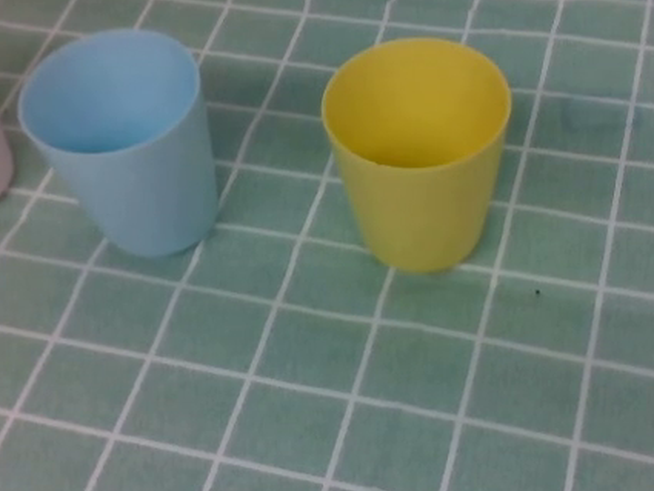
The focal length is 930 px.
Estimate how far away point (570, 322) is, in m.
0.419
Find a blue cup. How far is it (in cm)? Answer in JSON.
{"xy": [122, 133], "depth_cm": 45.1}
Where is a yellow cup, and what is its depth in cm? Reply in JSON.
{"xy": [417, 151], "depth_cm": 45.0}
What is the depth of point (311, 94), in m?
0.514
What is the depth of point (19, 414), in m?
0.413
